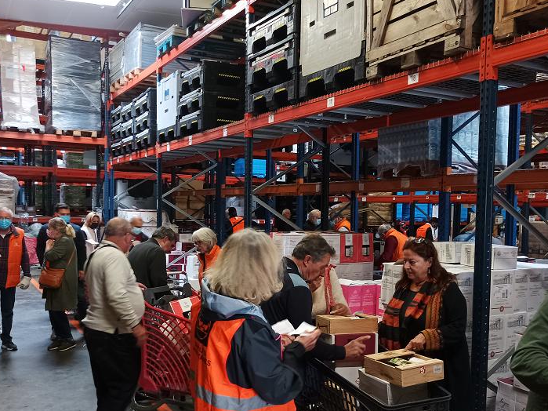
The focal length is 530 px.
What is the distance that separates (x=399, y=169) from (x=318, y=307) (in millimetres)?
3954

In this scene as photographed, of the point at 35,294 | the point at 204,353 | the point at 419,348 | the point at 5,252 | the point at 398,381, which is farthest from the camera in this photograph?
the point at 35,294

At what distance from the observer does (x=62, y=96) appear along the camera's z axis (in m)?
13.2

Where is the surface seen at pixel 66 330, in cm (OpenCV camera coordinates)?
(-299, 180, 760)

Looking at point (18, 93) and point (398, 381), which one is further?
point (18, 93)

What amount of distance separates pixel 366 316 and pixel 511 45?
2.00 metres

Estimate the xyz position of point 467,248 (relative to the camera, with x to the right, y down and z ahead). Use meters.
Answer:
(1.74, 0.39, 4.73)

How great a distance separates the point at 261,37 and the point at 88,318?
3.83 metres

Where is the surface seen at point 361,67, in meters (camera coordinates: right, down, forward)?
(0.76, -1.20, 4.69)

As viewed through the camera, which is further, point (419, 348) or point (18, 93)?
point (18, 93)

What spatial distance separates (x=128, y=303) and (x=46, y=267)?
12.2 ft

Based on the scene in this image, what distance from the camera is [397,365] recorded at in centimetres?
293

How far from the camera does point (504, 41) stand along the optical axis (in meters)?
3.51

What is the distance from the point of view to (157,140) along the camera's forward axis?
10.3 m

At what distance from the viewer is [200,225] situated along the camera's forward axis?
1265cm

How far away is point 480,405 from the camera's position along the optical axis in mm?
3631

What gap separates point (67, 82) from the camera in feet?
42.9

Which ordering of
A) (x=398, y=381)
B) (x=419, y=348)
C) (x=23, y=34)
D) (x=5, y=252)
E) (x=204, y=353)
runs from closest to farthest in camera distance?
(x=204, y=353)
(x=398, y=381)
(x=419, y=348)
(x=5, y=252)
(x=23, y=34)

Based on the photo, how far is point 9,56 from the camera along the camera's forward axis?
1235 cm

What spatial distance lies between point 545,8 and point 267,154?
8.53 meters

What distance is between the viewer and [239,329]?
2281 millimetres

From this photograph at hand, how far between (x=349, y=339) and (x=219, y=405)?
138 centimetres
